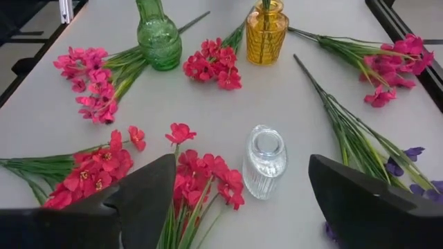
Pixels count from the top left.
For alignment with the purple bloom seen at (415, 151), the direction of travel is right.
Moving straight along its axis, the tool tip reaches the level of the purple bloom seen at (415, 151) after 15 centimeters.
